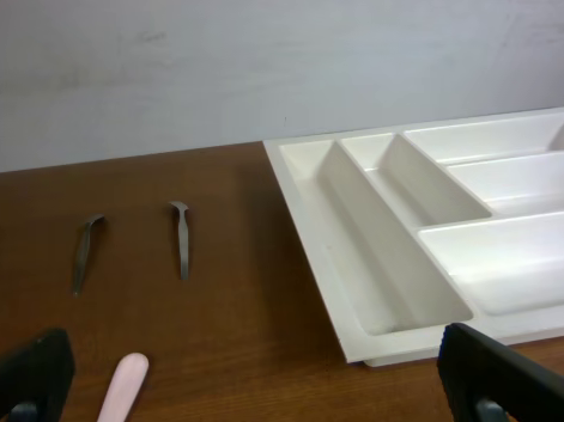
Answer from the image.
Left/right offset of the tray near column 426, row 251 with respect to the end effector?
a) right by 5.2 inches
b) left by 5.2 inches
=> a
How far forward, along the gripper's axis, is the pink handle near column 133, row 364 from the tips of the jaws?
a) 5.1 inches
b) 2.8 inches
c) 1.5 inches
=> a
Does the TCP fall short of the tray near column 426, row 251 after 16 inches along its heading?
a) Yes
b) No
=> b
distance left right from fingers to the pink handle near column 133, row 364?
a) left by 3.5 inches
b) right by 3.5 inches
=> a
In this wrist-cam shot, should you move up or down to point straight at the pink handle near column 133, row 364?
a) up
b) down
=> b
